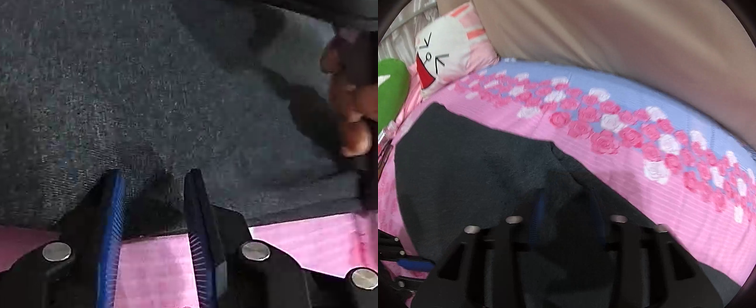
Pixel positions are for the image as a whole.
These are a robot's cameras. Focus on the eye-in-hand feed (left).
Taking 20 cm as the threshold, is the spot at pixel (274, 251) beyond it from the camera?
nope
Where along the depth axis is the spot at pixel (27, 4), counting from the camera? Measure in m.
0.117 m
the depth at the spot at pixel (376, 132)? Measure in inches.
7.0 in
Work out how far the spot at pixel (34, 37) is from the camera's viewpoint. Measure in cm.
11.5 cm
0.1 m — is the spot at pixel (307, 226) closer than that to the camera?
nope
